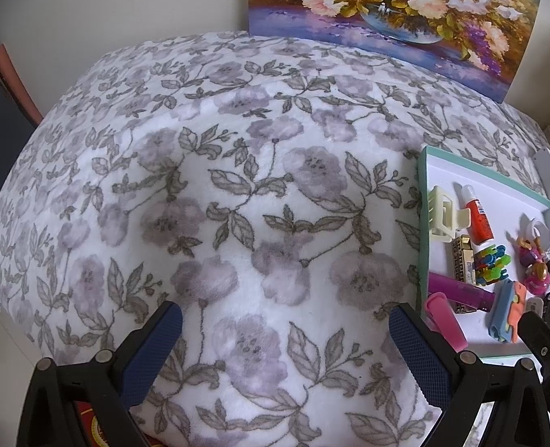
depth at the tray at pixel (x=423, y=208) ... 9 in
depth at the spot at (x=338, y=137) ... 11 in
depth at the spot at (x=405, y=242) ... 9 in
